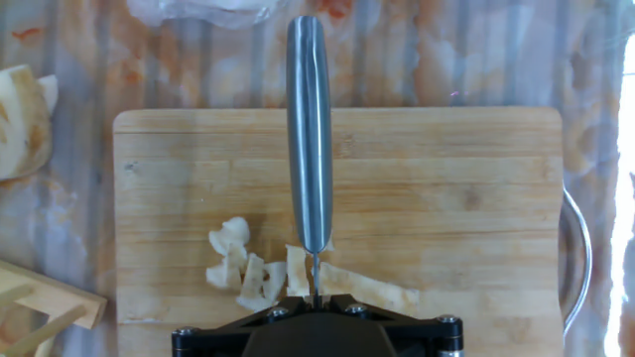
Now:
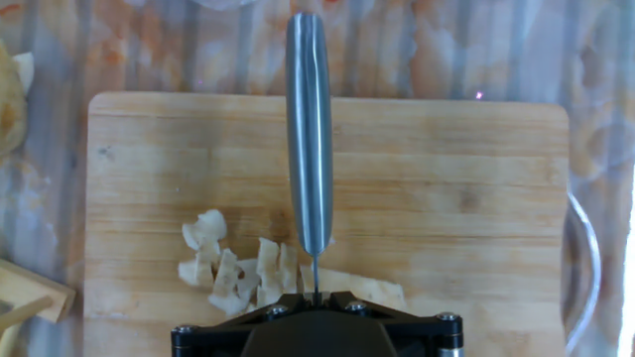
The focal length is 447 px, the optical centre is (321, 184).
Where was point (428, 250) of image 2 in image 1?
[436, 246]
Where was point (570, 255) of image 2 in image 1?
[565, 244]
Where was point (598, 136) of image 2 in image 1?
[588, 134]
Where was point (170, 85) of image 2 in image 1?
[189, 102]
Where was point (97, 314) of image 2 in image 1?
[130, 320]
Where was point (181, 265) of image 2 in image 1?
[208, 270]
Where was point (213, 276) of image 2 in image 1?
[241, 279]
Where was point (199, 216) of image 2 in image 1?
[224, 224]
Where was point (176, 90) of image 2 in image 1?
[195, 107]
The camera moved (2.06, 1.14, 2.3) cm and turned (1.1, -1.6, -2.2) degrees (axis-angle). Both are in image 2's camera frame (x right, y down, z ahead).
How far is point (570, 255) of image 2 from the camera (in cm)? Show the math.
Match in image 1: (565, 244)
Lens distortion: small
With the camera's turn undone = (565, 244) rotated by (-1.1, 1.6, 2.2) degrees = (580, 264)
Parallax in x = 580 - 570 = 10 px
Pixels from centre = 580 - 321 = 259 px
Depth = (focal length * move right - pixels from centre * move ahead) / parallax = (447 * 2.06 - 259 * 2.3) / 10 = (920.82 - 595.7) / 10 = 325.12 / 10 = 32.5 cm
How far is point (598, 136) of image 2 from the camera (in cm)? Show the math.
Match in image 1: (588, 134)
Lens distortion: small
With the camera's turn undone = (588, 134) rotated by (-1.1, 1.6, 2.2) degrees = (606, 153)
Parallax in y = 153 - 136 = 17 px
Pixels from centre = 153 - 184 = -31 px
Depth = (focal length * move down - pixels from centre * move ahead) / parallax = (447 * 1.14 - (-31) * 2.3) / 17 = (509.58 - (-71.3)) / 17 = 580.88 / 17 = 34.2 cm
